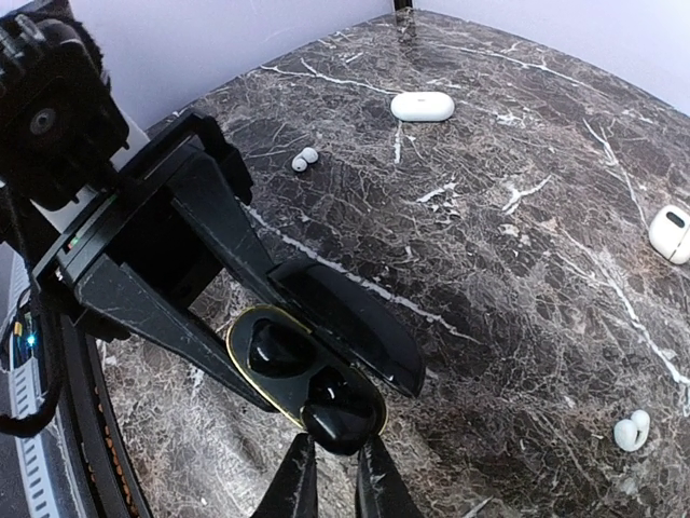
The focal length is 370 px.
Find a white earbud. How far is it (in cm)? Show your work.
Pixel: (307, 157)
Edge pixels: (294, 170), (315, 150)
Apparent span = √((315 − 294)² + (170 − 150)²) = 29 px
Real span ≈ 2.8 cm
Distance = focal length × real span ÷ apparent span = 370 × 2.8 ÷ 29 = 35.7 cm
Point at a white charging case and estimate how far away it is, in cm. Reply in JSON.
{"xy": [413, 107], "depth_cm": 35.6}
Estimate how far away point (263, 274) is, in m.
0.112
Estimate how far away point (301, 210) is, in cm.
31.9
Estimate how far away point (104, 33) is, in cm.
40.9
